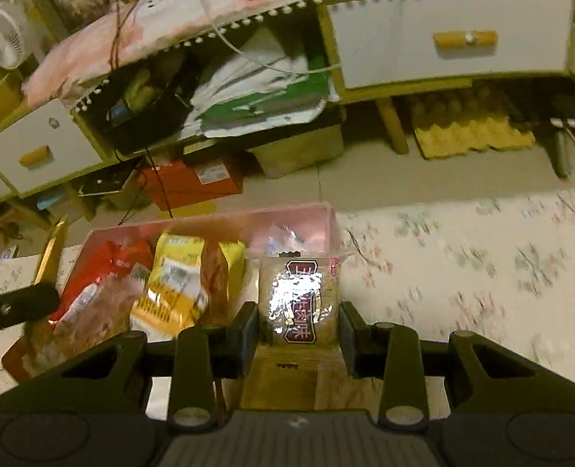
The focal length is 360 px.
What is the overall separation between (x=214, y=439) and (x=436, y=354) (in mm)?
61

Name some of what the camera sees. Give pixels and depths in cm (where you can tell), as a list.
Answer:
- floral tabletop (519, 287): 22.8 cm
- clear-wrapped pastry (299, 306)

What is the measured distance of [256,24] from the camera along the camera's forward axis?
588mm

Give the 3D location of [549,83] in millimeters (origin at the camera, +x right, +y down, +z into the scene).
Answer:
(578, -331, 591)

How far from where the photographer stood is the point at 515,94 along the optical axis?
721 millimetres

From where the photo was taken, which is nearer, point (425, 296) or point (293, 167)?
point (425, 296)

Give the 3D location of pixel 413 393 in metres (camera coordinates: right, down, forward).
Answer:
(0.024, 0.031, 0.063)

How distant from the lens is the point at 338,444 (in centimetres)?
5.0

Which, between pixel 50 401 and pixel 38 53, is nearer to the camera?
pixel 50 401

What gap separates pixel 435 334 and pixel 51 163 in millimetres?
913

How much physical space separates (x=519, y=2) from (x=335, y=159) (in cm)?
54.2

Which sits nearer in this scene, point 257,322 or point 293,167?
point 257,322

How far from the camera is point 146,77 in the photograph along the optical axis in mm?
613

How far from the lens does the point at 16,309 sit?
14.3 cm

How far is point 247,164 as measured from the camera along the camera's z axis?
856mm

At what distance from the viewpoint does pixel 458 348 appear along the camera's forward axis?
7.8 cm

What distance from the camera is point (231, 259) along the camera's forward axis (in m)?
0.28

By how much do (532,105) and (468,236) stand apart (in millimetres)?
660
